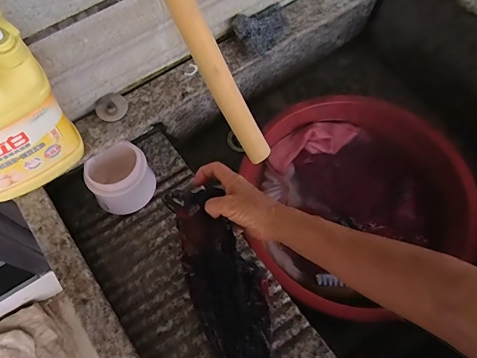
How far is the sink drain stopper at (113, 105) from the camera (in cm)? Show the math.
Endpoints: (95, 107), (128, 107)
Physical span ≈ 4.9 cm
Span in pixels = 128 - 95 = 33 px
Focal length ≈ 380 px
Distance from the camera = focal length * physical span / span in pixels = 380 * 4.9 / 33 = 56.4 cm
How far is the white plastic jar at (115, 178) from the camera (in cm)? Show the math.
Endpoints: (103, 149), (140, 209)
Physical span ≈ 10.9 cm
Span in pixels = sqrt((140 - 103)^2 + (209 - 149)^2) = 70 px
Distance from the camera = focal length * physical span / span in pixels = 380 * 10.9 / 70 = 59.2 cm
